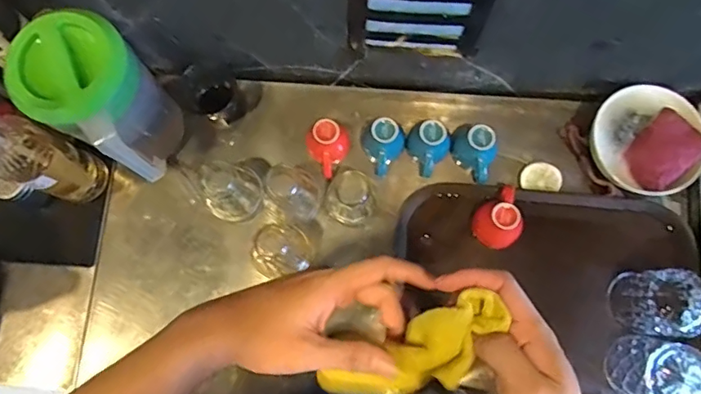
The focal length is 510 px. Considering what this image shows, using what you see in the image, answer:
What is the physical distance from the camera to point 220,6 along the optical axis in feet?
1.963

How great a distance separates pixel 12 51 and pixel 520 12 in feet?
1.789

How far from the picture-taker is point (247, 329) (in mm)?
368

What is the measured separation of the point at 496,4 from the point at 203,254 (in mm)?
492

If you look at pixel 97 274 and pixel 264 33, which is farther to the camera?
pixel 97 274

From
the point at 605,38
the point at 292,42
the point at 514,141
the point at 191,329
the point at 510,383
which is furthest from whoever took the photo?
the point at 514,141

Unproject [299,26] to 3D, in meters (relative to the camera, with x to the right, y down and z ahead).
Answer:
(-0.062, -0.207, 0.626)

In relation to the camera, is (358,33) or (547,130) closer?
(358,33)

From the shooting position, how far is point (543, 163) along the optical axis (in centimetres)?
73.3

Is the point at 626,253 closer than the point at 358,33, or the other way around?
the point at 358,33

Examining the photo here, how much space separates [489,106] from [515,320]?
472 millimetres

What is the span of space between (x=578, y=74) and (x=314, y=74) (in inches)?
14.38

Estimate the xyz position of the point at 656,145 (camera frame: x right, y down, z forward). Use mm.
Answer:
(400, -67, 673)

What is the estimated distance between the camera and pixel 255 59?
0.717 meters

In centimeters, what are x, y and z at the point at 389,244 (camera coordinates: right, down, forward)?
(5.6, 6.8, 74.3)

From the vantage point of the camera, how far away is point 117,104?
55.1 centimetres

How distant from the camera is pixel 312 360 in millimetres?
361

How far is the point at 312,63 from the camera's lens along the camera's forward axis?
719mm

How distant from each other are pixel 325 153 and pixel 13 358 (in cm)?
51.0

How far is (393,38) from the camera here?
0.625 metres

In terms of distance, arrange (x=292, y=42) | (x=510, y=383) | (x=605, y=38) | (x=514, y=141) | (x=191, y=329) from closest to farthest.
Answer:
1. (x=510, y=383)
2. (x=191, y=329)
3. (x=605, y=38)
4. (x=292, y=42)
5. (x=514, y=141)

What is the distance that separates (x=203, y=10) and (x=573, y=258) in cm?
60.3

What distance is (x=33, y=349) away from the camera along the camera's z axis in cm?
71.2
